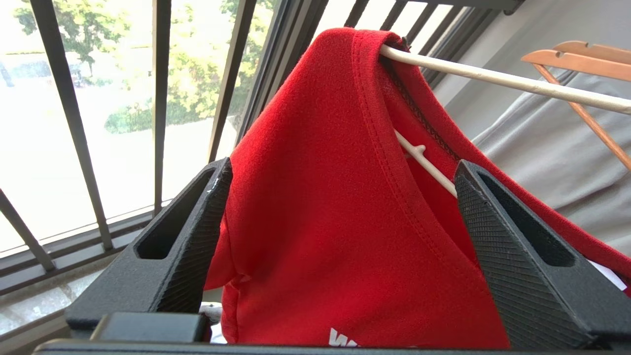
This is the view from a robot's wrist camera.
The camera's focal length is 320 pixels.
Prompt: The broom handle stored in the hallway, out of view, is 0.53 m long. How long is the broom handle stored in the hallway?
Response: The broom handle is 0.53 m long.

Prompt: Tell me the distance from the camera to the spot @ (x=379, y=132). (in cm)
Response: The distance from the camera to the spot @ (x=379, y=132) is 17.1 cm.

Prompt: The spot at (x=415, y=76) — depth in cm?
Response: The distance between the lens and the spot at (x=415, y=76) is 16.9 cm.

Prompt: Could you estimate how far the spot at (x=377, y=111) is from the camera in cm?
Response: The range from the camera to the spot at (x=377, y=111) is 16.8 cm.

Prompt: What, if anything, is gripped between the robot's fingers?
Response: Nothing appears to be gripped.

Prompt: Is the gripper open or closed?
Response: It is open.

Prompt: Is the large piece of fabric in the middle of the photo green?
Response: No, the fabric is red.

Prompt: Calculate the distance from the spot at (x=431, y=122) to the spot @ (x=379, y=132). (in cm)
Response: Straight-line distance, the spot at (x=431, y=122) to the spot @ (x=379, y=132): 3.0 cm.

